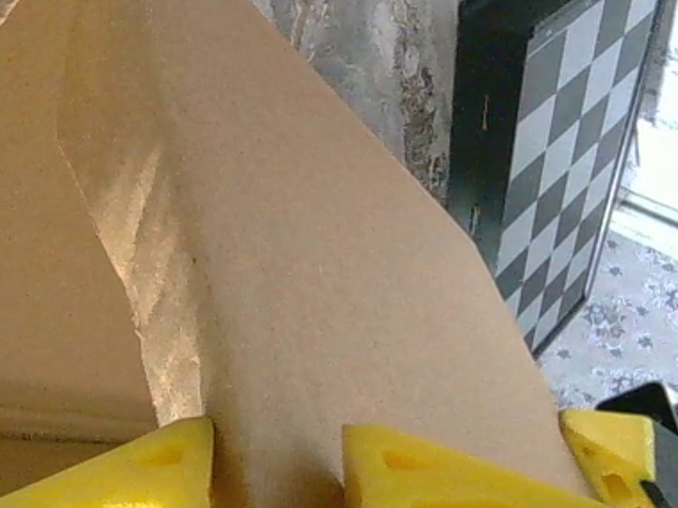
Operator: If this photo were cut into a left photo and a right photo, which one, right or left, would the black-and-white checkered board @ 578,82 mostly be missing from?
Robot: left
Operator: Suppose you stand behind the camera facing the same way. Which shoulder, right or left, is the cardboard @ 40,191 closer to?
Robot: left
